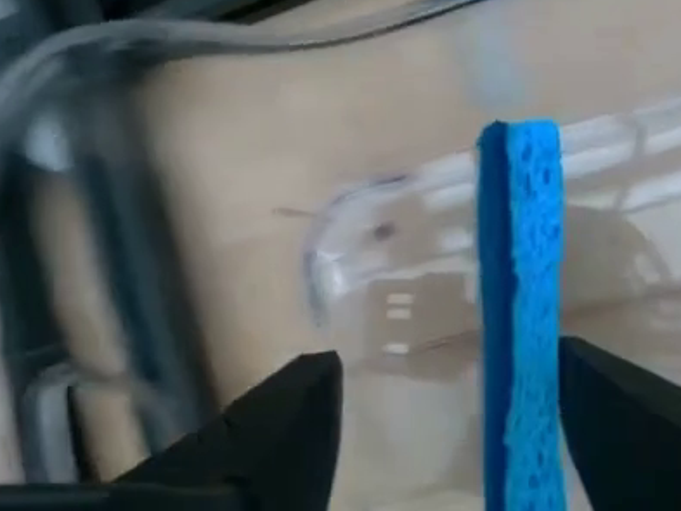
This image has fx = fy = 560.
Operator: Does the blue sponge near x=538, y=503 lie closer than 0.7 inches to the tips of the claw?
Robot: nope
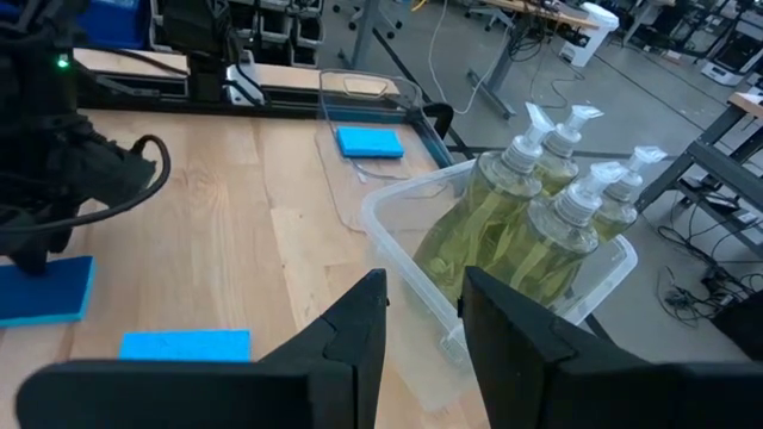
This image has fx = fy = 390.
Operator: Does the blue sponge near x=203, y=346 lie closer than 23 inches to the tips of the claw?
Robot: yep
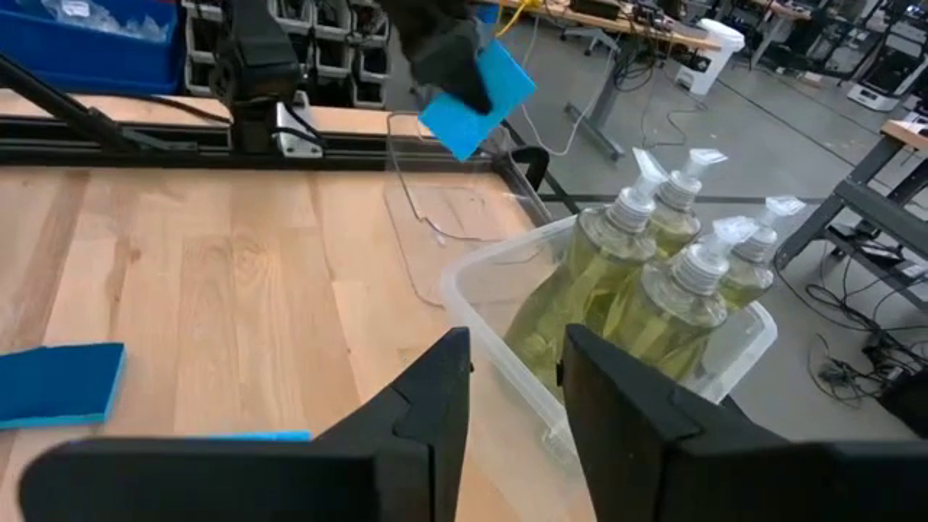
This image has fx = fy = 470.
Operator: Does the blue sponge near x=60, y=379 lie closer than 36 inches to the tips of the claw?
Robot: yep
